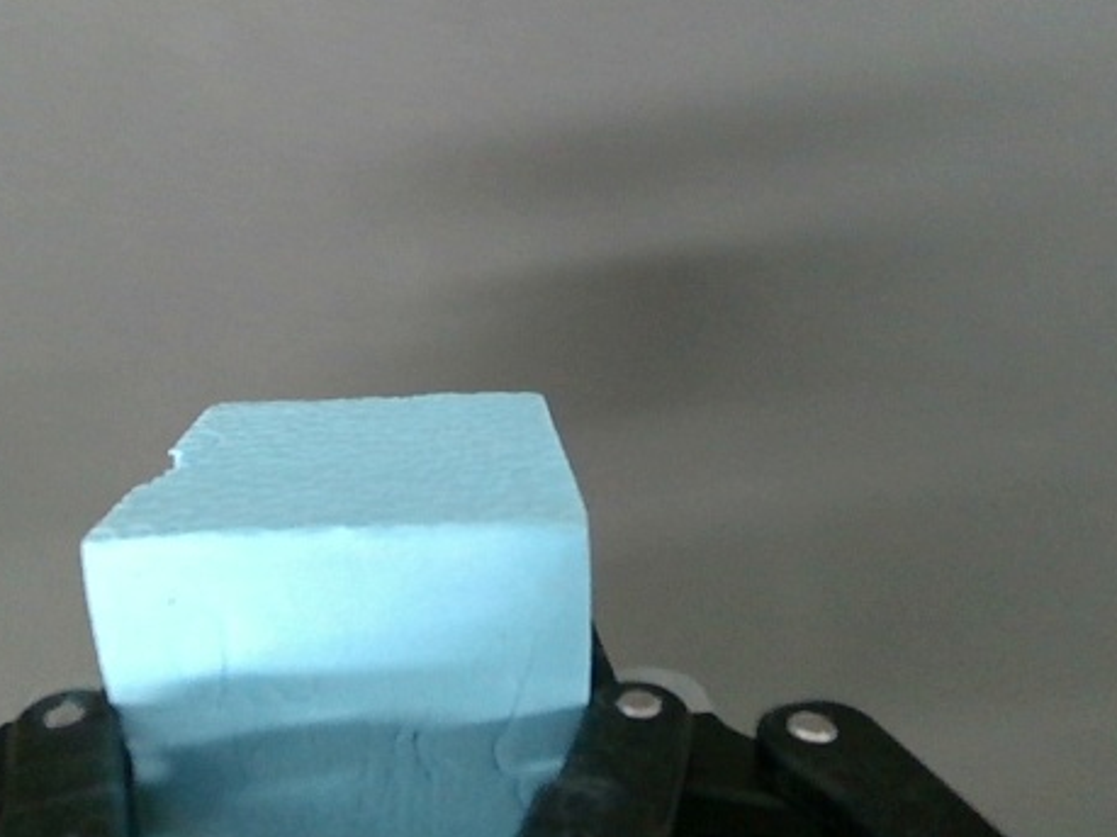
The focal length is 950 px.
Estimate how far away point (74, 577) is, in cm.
42.9
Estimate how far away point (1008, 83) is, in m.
0.364
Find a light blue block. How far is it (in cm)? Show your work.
Location: (339, 604)
Edges: (97, 643), (586, 632)
Span in the image = √((586 - 97)² + (643 - 632)²) = 489 px
Real span ≈ 5.6 cm
Depth = focal length · real span / span in the image = 950 · 5.6 / 489 = 10.9 cm
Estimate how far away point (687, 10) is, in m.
0.355
